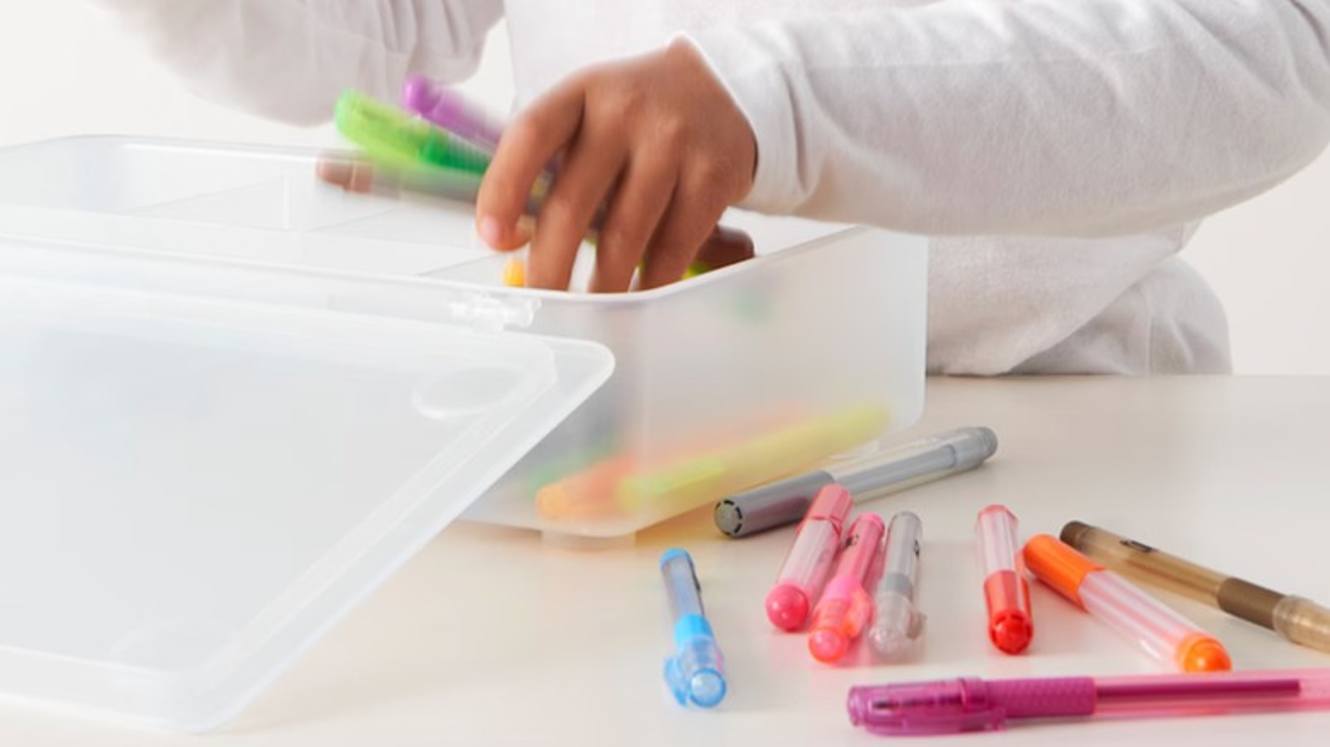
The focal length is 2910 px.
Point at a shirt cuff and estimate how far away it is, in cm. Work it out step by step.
Location: (759, 111)
Edges: (728, 28), (792, 210)
Size in pixels = sqrt((792 - 728)^2 + (210 - 28)^2) = 193 px
True size ≈ 6.6 cm
Depth = focal length * true size / size in pixels = 2910 * 6.6 / 193 = 99.5 cm
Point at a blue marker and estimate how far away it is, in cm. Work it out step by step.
Location: (691, 636)
Edges: (676, 548), (703, 706)
Size in pixels = sqrt((703 - 676)^2 + (706 - 548)^2) = 160 px
True size ≈ 4.7 cm
Depth = focal length * true size / size in pixels = 2910 * 4.7 / 160 = 85.5 cm
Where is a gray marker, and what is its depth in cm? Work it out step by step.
Location: (856, 478)
Edges: (717, 522), (996, 437)
Size in pixels = sqrt((996 - 717)^2 + (522 - 437)^2) = 292 px
True size ≈ 10.3 cm
Depth = focal length * true size / size in pixels = 2910 * 10.3 / 292 = 102.6 cm
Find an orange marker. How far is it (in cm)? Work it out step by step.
Location: (1124, 608)
Edges: (1025, 544), (1226, 671)
Size in pixels = sqrt((1226 - 1025)^2 + (671 - 544)^2) = 238 px
True size ≈ 7.2 cm
Depth = focal length * true size / size in pixels = 2910 * 7.2 / 238 = 88.0 cm
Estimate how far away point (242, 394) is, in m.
0.93
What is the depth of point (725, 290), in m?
0.97
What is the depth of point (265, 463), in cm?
88.9
